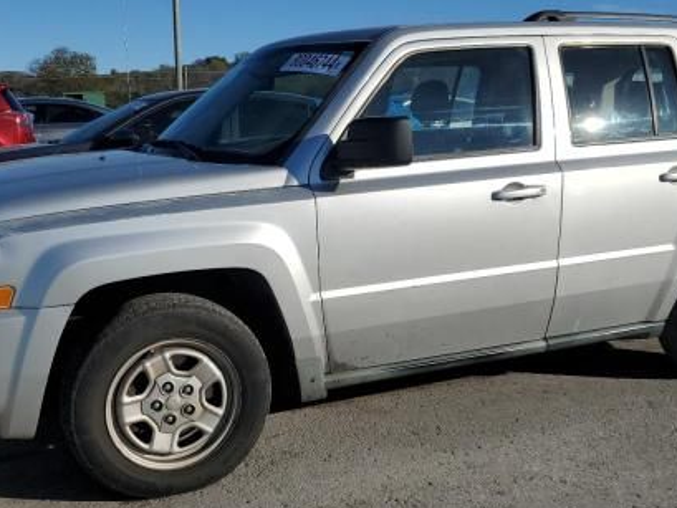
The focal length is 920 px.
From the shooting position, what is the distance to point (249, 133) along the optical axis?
424 cm

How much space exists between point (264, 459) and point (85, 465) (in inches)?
33.3

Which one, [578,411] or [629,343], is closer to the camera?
[578,411]

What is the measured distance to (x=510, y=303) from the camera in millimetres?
4250

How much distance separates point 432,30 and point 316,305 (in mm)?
1393

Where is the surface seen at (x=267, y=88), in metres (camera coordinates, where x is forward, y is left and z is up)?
(4.43, 0.34, 0.79)

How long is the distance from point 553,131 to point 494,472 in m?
1.61

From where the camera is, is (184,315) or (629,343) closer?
(184,315)

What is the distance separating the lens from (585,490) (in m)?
3.68

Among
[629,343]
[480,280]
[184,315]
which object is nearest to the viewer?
[184,315]

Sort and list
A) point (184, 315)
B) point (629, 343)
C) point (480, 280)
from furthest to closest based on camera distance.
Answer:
point (629, 343) → point (480, 280) → point (184, 315)

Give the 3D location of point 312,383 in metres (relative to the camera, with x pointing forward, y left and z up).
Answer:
(3.91, 0.11, -0.55)

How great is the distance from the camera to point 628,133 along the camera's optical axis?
4.60m

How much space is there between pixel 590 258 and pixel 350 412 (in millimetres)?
1382

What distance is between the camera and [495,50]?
4.33m

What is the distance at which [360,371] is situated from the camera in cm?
401

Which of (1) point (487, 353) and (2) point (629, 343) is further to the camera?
(2) point (629, 343)

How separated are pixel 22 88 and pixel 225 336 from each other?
3940cm

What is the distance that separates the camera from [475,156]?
4.17 m

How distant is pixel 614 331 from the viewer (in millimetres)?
4669

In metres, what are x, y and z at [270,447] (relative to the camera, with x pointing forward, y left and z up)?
(4.13, 0.31, -0.88)

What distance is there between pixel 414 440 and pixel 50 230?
74.1 inches

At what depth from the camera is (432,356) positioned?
13.7ft
